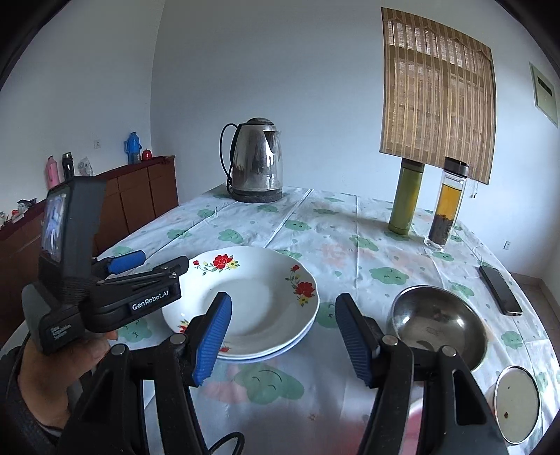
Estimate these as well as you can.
- greater camera distance (pixel (373,148), the cloud-print cloth at (333,228)): Pixel (373,148)
- shallower of pixel (366,150) and pixel (434,331): Pixel (434,331)
- spatial distance the cloud-print cloth at (333,228) to pixel (315,127): 1.45 m
- distance pixel (219,332) to pixel (305,147): 1.83 m
- real distance pixel (137,170) to pixel (366,150): 2.13 m
- pixel (373,148) to pixel (434,331) straight line: 1.71 m
- which farther pixel (315,127) vs pixel (219,332): Pixel (315,127)
- pixel (137,170) distance from lens: 1.68 m
